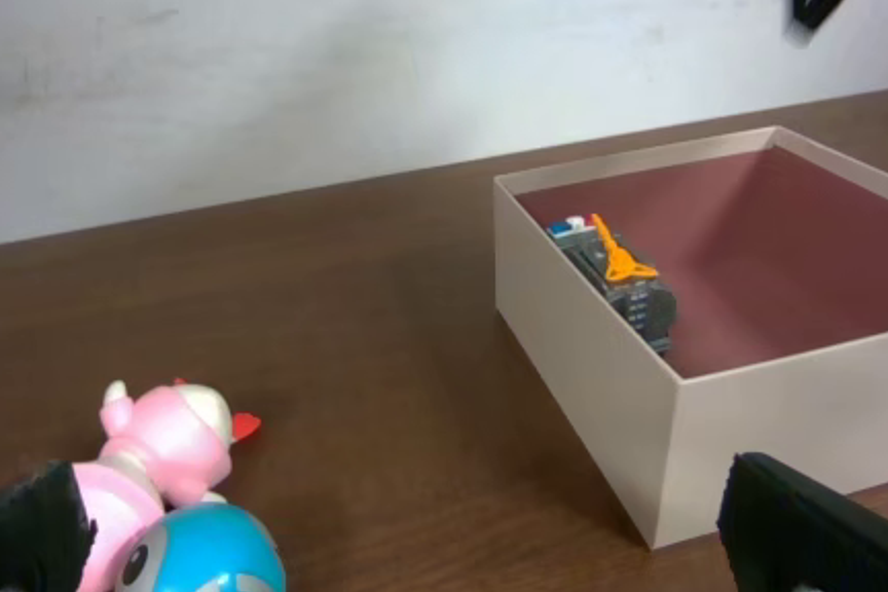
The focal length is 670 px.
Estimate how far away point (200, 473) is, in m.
0.306
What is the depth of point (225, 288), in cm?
48.9
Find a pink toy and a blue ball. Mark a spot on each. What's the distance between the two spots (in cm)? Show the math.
Pink toy: at (173, 430), depth ≈ 30.4 cm
Blue ball: at (200, 574), depth ≈ 22.0 cm
Offset in the image plane ≈ 4.6 cm
Depth offset = 30.4 − 22.0 = 8.4 cm
Distance = √(offset in the image plane² + depth offset²) = √(4.6² + 8.4²) = 9.6 cm
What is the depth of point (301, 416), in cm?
36.6
